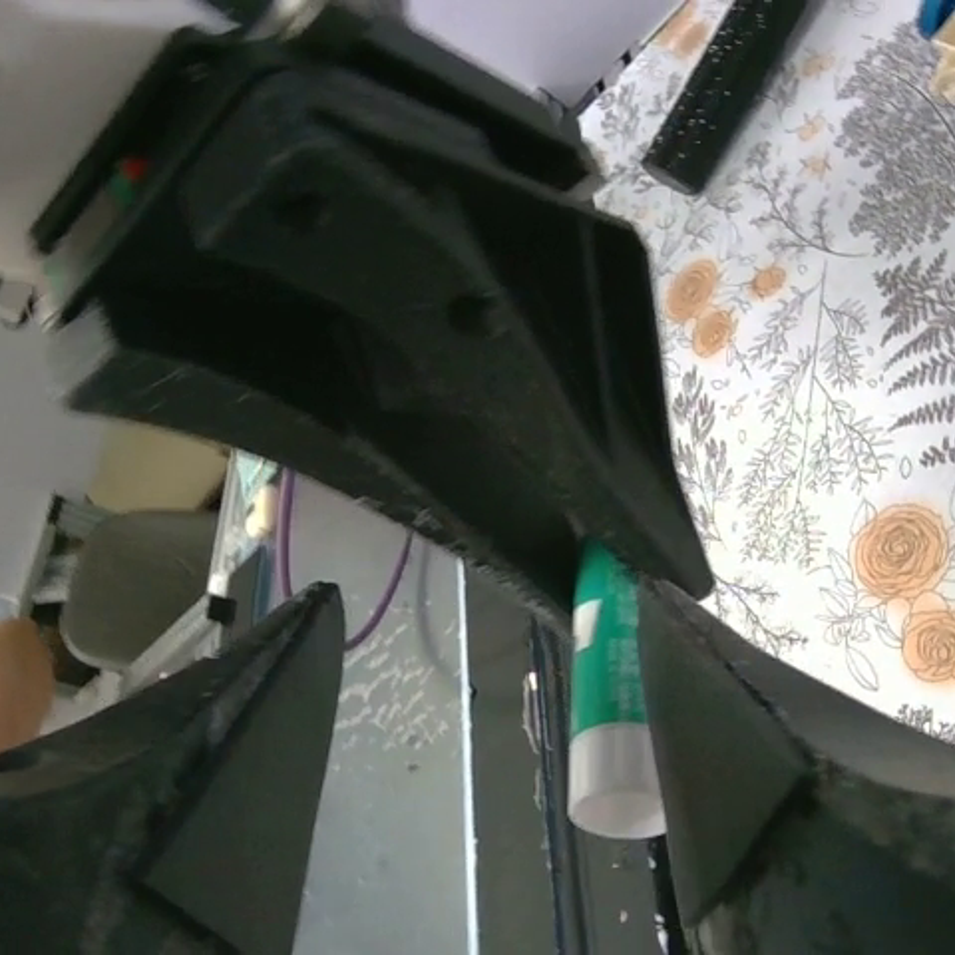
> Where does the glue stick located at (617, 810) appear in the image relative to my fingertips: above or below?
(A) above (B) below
B
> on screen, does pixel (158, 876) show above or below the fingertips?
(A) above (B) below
B
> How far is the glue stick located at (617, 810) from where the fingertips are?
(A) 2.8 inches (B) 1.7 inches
B
